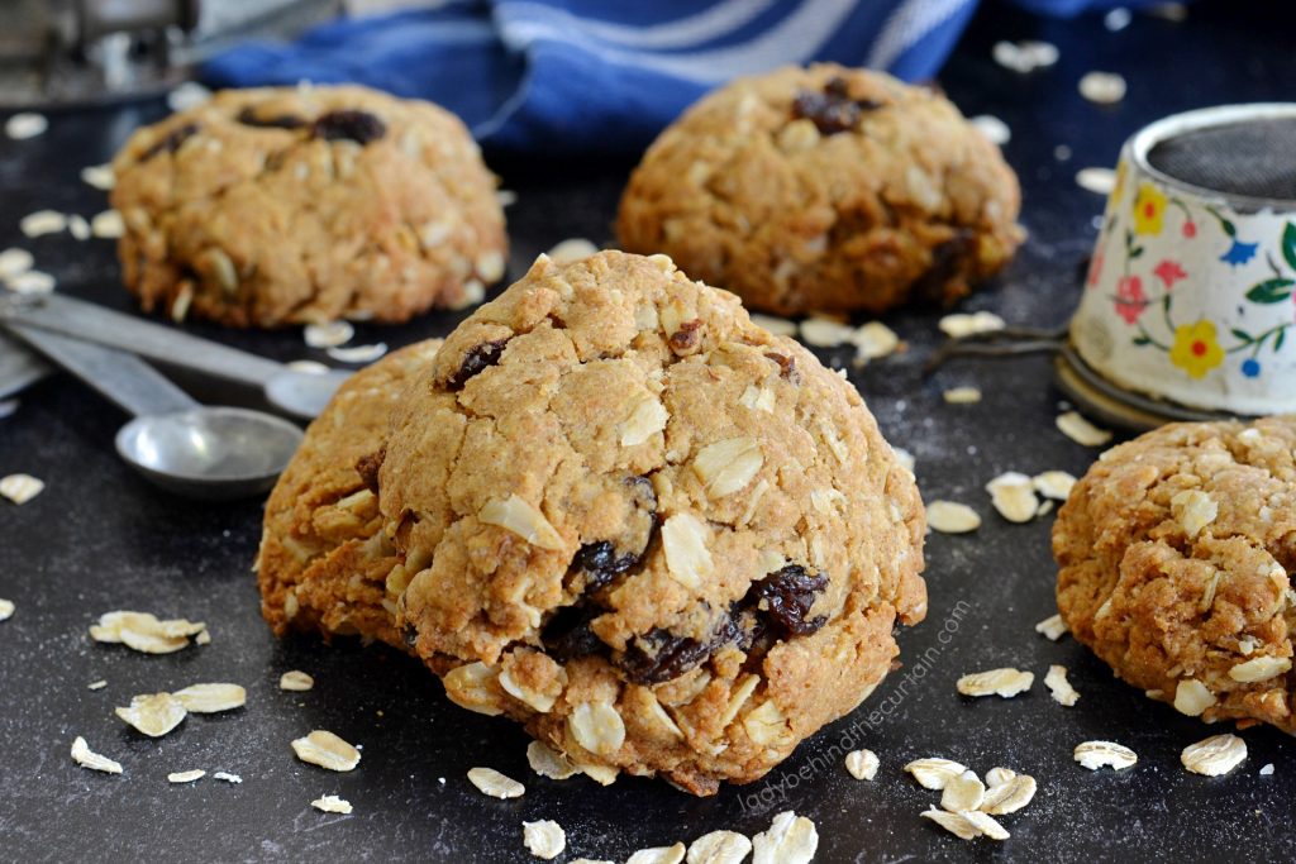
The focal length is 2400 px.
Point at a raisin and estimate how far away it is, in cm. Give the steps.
Location: (830, 108)
Opposite edges: (792, 105), (880, 106)
Apparent span = √((880 - 792)² + (106 - 105)²) = 88 px
Physical span ≈ 1.6 cm
Depth = focal length × physical span / apparent span = 2400 × 1.6 / 88 = 43.6 cm
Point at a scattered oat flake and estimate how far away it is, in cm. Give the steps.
Location: (967, 824)
Opposite edges: (922, 814), (1008, 833)
Apparent span = √((1008 - 922)² + (833 - 814)²) = 88 px
Physical span ≈ 1.2 cm
Depth = focal length × physical span / apparent span = 2400 × 1.2 / 88 = 32.7 cm
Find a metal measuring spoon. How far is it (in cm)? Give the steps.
Location: (175, 424)
Opposite edges: (6, 325), (274, 481)
Apparent span = √((274 - 6)² + (481 - 325)²) = 310 px
Physical span ≈ 5.0 cm
Depth = focal length × physical span / apparent span = 2400 × 5.0 / 310 = 38.7 cm
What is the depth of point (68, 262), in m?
0.47
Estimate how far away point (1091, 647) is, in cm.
34.8
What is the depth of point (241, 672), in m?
0.35
